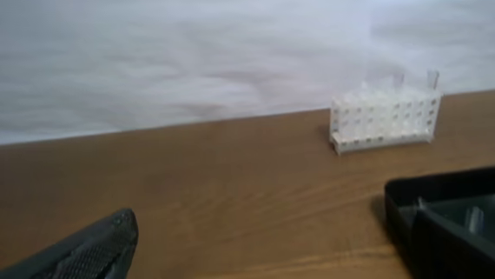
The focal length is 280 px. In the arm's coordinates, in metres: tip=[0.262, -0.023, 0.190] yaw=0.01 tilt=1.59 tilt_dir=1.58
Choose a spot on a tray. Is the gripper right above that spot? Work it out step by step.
Tray: pixel (452, 180)
Spot straight below the gripper: below the image
Gap right in the image ~ 0.206 m
Gap up in the image ~ 0.236 m
Image right, in the arm's axes = (cos(yaw), sin(yaw)) = (cos(0.01), sin(0.01)) = (1.000, 0.010)
Image up, in the arm's axes = (-sin(yaw), cos(yaw)) = (-0.010, 1.000)
Move = gap right * image right + gap up * image up = 0.206 * (1.000, 0.010) + 0.236 * (-0.010, 1.000) = (0.204, 0.238) m
Target = tip + move = (0.262, -0.023) + (0.204, 0.238) = (0.466, 0.215) m
Distance to move = sqrt(0.204**2 + 0.238**2) = 0.313 m
Lined up (within 0.02 m)? 0.313 >= 0.02, so no
